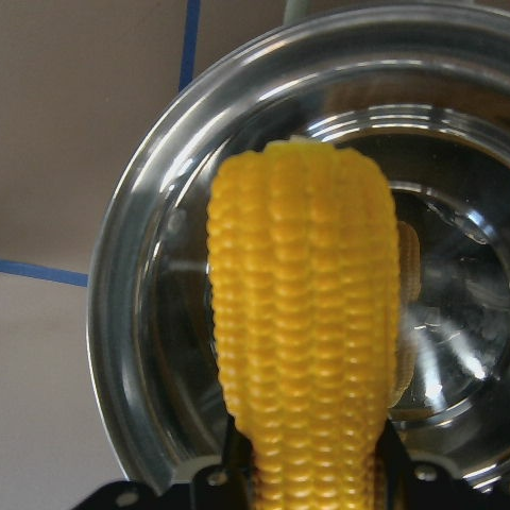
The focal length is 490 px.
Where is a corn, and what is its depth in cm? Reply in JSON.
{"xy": [303, 243], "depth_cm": 11.5}
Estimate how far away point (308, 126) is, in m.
0.23
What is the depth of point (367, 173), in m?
0.12
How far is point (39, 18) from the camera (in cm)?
37.8
